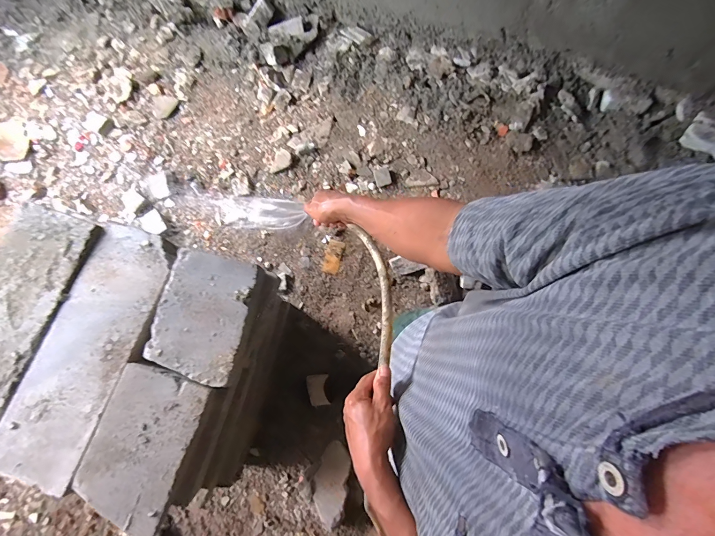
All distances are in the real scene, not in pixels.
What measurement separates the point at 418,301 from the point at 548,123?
97.5 centimetres

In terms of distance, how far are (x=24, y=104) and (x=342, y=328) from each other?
66.50 inches

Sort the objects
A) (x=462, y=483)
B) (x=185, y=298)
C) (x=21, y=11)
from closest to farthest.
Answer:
1. (x=462, y=483)
2. (x=185, y=298)
3. (x=21, y=11)

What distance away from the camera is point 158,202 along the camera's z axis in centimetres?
134.5

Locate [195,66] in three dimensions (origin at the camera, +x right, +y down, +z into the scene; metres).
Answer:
(-0.725, -0.902, 1.494)

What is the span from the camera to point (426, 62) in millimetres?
1485

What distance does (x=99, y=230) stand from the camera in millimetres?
819

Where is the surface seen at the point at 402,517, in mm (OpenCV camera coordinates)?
(48, 271, 364)

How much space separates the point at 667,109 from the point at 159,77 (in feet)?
7.383

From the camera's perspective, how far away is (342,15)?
156.5 centimetres

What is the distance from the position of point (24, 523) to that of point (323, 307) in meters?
1.187

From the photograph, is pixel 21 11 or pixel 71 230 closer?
pixel 71 230

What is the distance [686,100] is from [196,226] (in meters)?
2.133

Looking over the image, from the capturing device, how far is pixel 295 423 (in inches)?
46.58

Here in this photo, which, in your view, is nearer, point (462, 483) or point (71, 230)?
point (462, 483)

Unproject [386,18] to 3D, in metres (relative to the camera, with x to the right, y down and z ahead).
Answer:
(0.130, -1.132, 1.518)

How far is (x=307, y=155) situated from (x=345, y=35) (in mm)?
619

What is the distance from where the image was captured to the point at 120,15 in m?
1.534

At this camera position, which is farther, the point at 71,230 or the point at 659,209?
the point at 71,230

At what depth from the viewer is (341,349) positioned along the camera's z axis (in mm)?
1269

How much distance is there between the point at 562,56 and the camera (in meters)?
1.451

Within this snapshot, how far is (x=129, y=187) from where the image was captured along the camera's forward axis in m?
1.360

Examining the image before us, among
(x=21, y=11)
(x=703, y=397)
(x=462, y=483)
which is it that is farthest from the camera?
(x=21, y=11)
